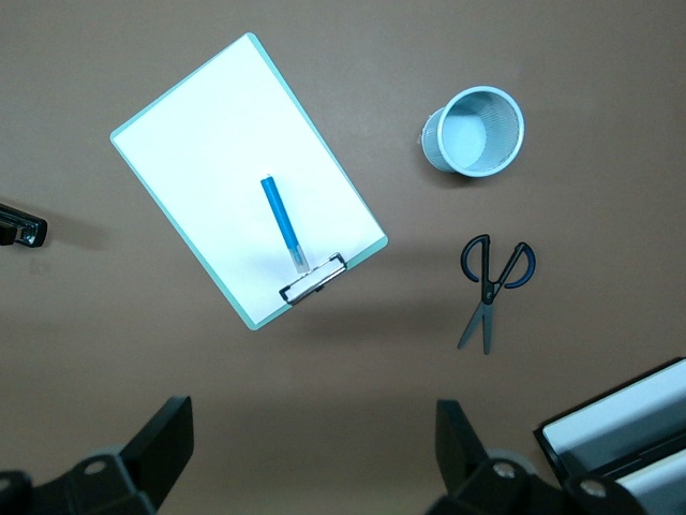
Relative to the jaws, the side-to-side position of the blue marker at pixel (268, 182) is 8.1 cm left.
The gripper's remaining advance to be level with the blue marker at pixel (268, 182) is 36.6 cm.
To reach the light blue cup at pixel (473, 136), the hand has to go right.
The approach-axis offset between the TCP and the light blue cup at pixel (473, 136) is 36.9 cm.
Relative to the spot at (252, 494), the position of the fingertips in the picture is higher.
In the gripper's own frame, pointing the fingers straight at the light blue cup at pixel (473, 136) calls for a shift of 17.2 cm right and 17.0 cm up.
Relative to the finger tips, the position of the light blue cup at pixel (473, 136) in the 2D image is higher.
